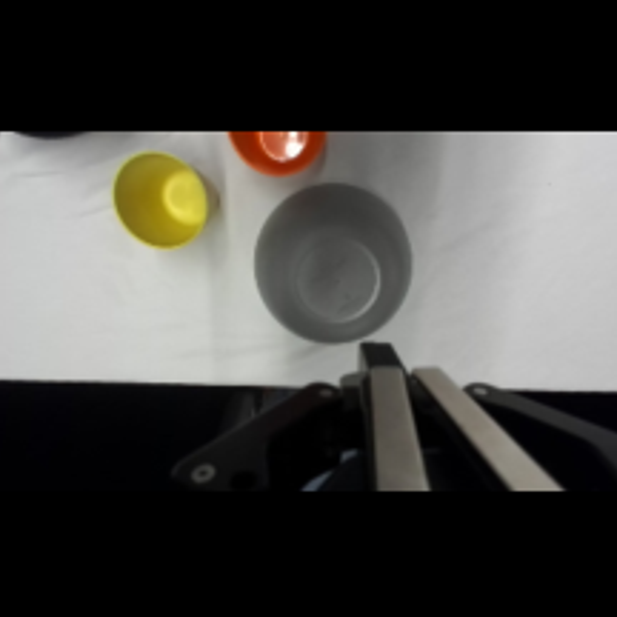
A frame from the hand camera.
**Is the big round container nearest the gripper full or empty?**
Empty.

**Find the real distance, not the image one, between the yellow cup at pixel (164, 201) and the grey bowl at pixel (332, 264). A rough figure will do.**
0.19 metres or so.

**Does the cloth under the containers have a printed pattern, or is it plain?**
It is plain, with a few faint creases.

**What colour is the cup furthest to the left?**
The leftmost cup is yellow.

